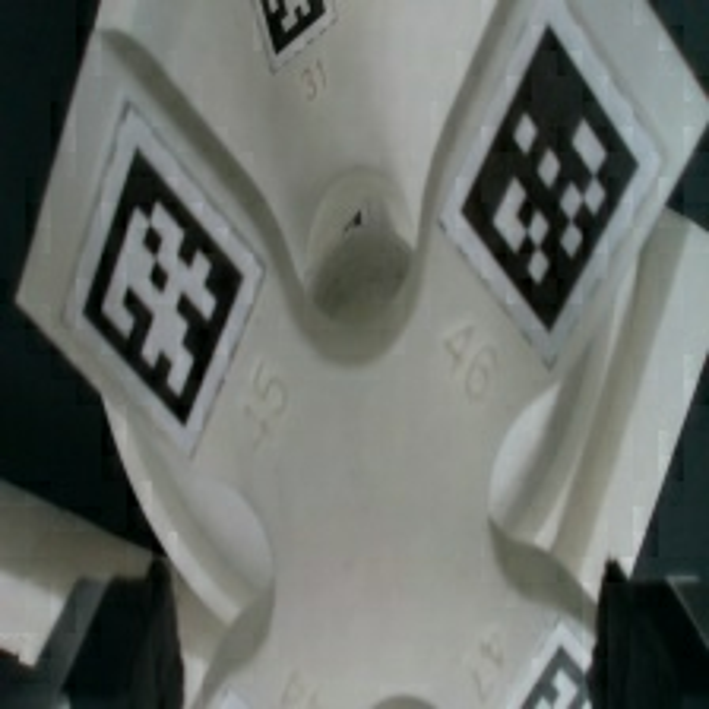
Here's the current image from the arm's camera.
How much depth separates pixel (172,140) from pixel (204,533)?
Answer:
13.4 centimetres
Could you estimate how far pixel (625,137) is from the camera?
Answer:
7.6 centimetres
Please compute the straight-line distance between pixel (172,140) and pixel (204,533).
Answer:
15.2 centimetres
